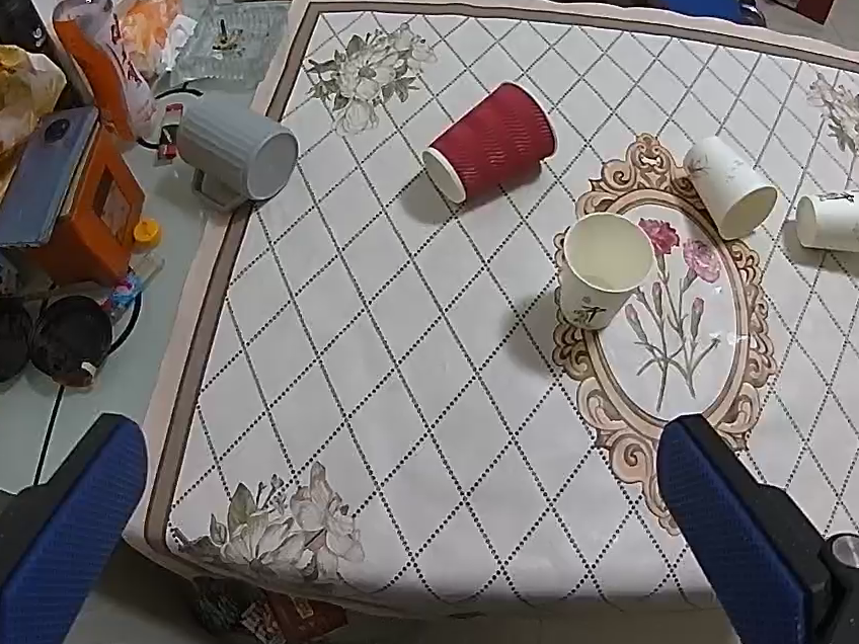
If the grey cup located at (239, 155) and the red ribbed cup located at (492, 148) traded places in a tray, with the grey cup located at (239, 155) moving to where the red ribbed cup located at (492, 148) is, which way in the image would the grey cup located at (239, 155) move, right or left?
right
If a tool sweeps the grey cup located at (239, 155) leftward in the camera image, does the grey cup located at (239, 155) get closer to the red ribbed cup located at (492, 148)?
no
